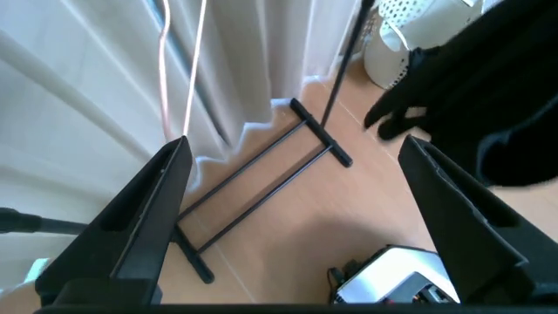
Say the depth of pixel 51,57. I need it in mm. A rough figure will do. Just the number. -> 467
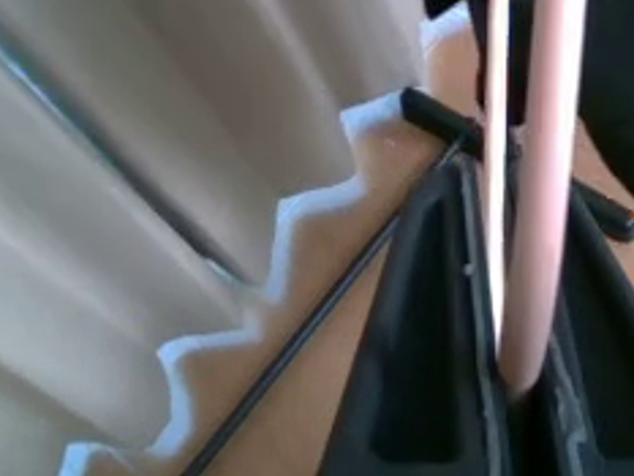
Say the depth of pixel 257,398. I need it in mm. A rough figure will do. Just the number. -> 1225
